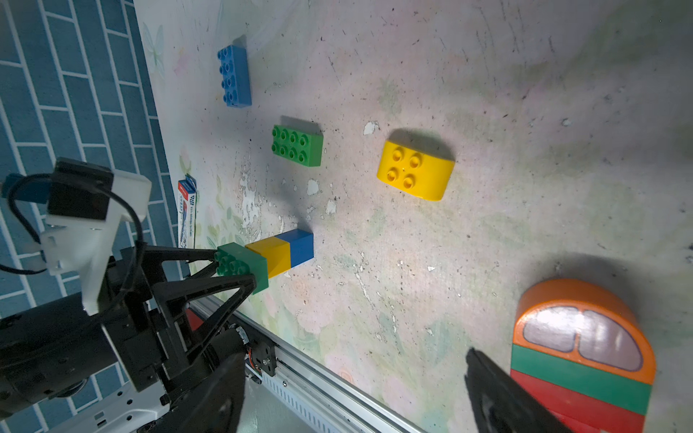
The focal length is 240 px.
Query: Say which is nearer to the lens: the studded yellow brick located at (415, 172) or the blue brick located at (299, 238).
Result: The studded yellow brick.
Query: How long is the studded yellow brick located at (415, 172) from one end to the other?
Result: 5.7cm.
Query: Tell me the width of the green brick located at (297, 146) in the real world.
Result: 3.0cm.
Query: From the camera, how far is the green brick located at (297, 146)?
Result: 27.2cm.
